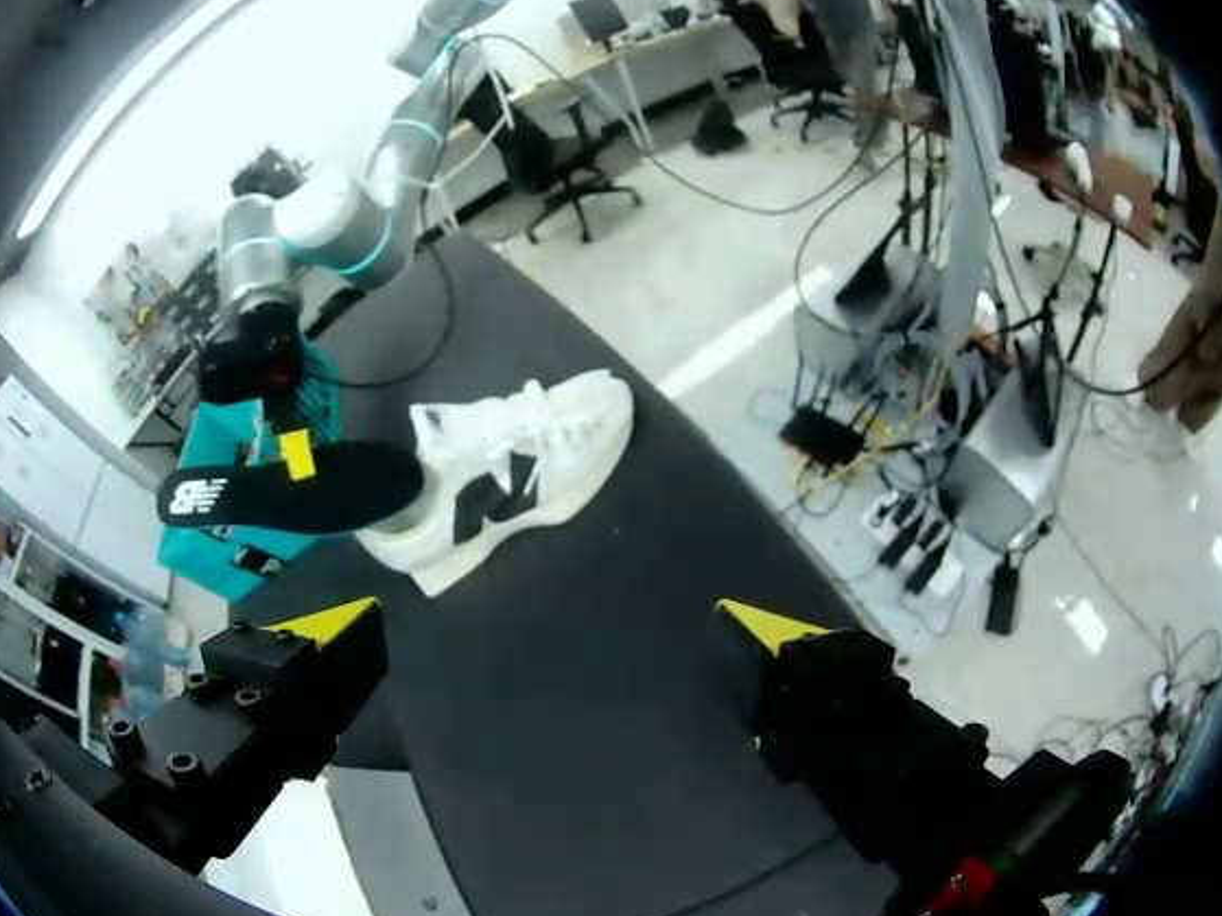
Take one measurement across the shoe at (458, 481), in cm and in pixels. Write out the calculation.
True size: about 28.5 cm
Opposite edges: (358, 539), (626, 386)
Size in the image = sqrt((626 - 358)^2 + (539 - 386)^2) = 309 px
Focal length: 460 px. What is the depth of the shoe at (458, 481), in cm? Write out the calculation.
Depth = focal length * true size / size in the image = 460 * 28.5 / 309 = 42.4 cm
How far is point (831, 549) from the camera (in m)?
0.84
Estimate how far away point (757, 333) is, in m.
1.42
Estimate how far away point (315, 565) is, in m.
0.54
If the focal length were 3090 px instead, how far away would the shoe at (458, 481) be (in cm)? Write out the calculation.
Depth = focal length * true size / size in the image = 3090 * 28.5 / 309 = 285.0 cm
